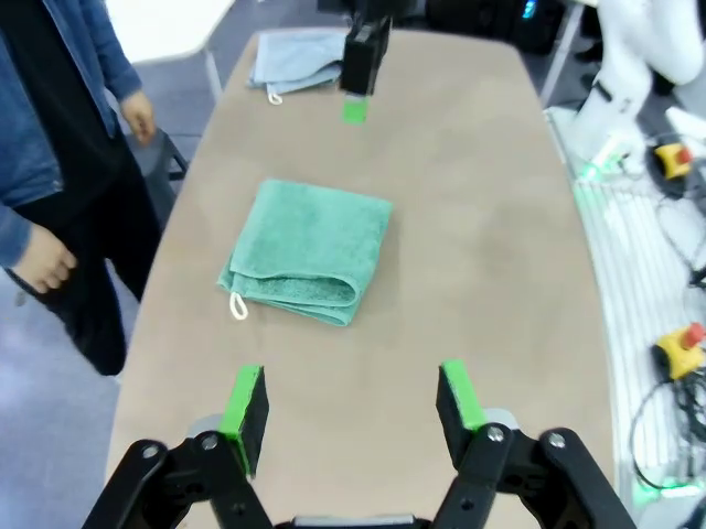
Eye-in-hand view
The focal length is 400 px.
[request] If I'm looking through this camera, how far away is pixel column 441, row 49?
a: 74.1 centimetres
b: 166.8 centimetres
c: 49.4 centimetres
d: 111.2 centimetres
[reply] a
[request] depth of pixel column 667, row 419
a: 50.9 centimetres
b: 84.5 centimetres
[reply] a
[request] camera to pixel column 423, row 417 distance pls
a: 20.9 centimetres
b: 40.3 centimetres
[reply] b
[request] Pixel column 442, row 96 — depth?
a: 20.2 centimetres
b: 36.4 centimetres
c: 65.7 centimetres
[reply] c
